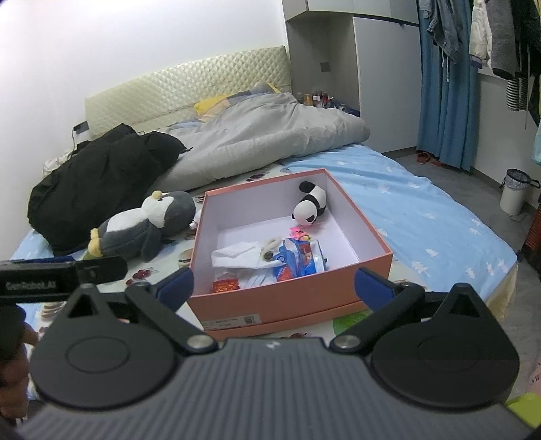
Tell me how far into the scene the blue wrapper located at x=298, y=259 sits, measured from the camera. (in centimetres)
Around 43.4 cm.

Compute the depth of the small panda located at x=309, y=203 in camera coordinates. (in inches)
Estimated at 23.2 in.

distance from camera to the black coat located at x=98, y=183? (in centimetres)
69.7 cm.

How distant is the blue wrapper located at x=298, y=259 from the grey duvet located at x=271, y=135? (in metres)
My estimate is 0.602 m.

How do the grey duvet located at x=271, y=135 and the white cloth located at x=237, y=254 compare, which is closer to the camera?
The white cloth, I think.

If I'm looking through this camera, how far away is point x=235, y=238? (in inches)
Close to 24.7 in.

